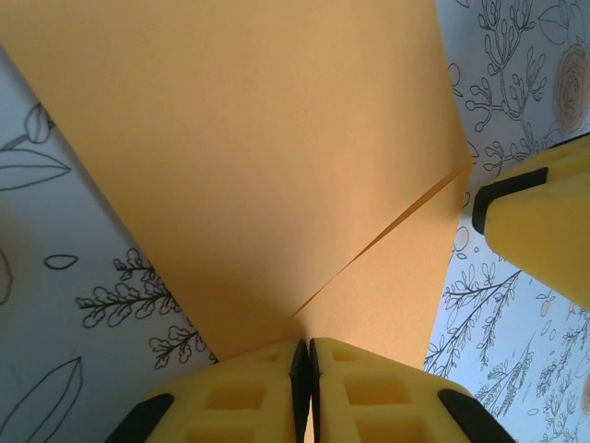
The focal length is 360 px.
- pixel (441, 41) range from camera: 10.6 centimetres
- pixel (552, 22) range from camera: 14.0 centimetres
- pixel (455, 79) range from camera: 11.2 centimetres
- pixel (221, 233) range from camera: 7.7 centimetres
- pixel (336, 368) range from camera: 7.2 centimetres
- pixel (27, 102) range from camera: 5.6 centimetres
